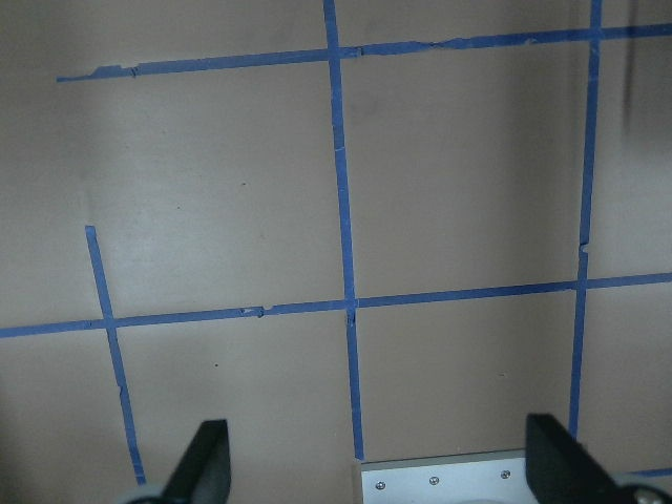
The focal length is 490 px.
1. Estimate the distance from the camera to the spot at <634, 396>. (in inches) A rough figure will do.
21
2. Give the depth of the spot at <360, 135> relative to the camera. (in inches) A rough figure will do.
18
3. Which is closer: the spot at <267, 62>, the spot at <293, 444>?
spot at <267, 62>
4. How far away does the spot at <28, 141> sit from the point where this was shot? (in inches) A rough figure will do.
18
5. Depth to the spot at <333, 289>, please. (in inches) A rough figure will do.
19
6. Camera distance of the spot at <184, 213>? (in inches) A rough figure will do.
18
